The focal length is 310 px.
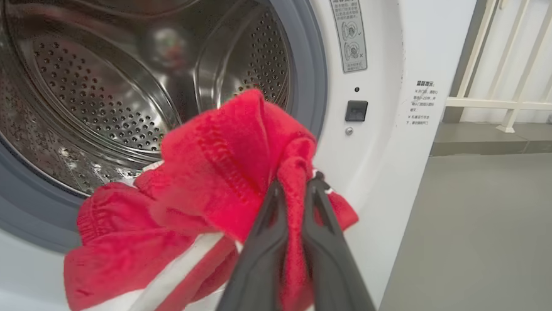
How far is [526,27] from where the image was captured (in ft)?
4.35

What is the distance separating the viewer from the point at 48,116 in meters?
0.58

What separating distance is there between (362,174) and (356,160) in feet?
0.06

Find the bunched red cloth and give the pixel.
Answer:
[217,184]

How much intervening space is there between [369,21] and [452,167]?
1.22m

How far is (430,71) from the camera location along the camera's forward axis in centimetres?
28.1

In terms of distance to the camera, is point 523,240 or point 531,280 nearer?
point 531,280

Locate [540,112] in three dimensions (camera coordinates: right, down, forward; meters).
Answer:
(1.475, -0.241, 1.545)

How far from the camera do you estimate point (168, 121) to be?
62.4 cm

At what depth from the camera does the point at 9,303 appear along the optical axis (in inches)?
12.00

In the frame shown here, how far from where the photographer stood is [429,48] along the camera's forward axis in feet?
0.88

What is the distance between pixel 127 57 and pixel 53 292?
39.9 centimetres

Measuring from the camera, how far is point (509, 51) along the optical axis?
1332 millimetres

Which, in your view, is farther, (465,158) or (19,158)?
(465,158)

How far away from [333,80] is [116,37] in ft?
1.45

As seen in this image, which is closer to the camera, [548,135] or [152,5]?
[152,5]

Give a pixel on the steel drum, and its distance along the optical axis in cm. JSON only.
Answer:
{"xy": [92, 58], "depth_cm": 56.4}

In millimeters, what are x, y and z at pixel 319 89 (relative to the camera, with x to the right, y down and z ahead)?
(41, -61, 284)

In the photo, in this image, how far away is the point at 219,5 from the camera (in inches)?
21.55
